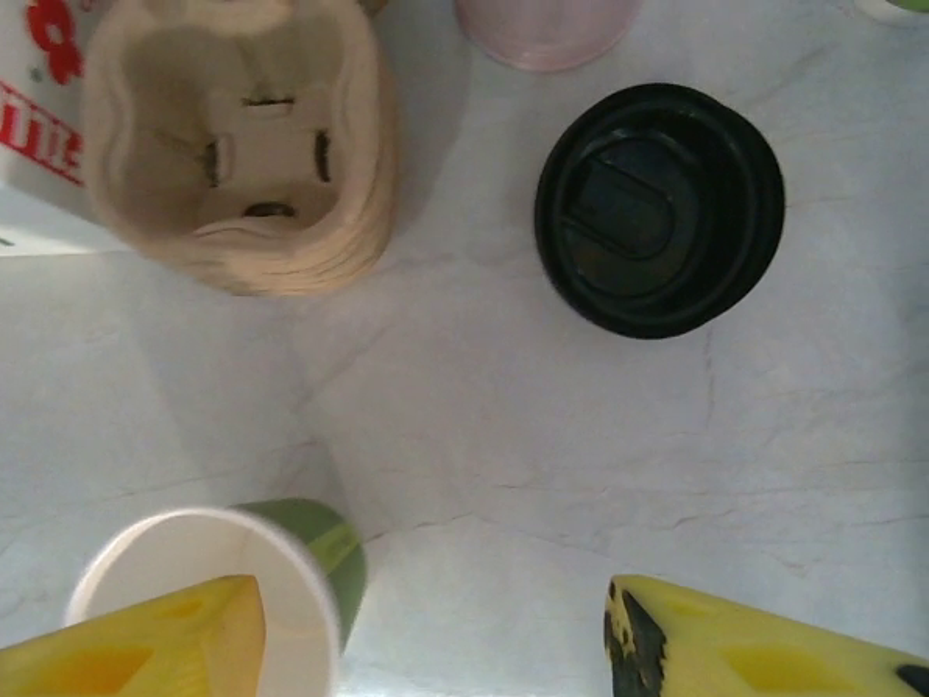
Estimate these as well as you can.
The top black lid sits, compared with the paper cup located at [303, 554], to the right in the photo.
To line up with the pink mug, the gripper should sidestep right.
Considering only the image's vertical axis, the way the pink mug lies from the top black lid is up.
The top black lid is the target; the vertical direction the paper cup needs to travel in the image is up.
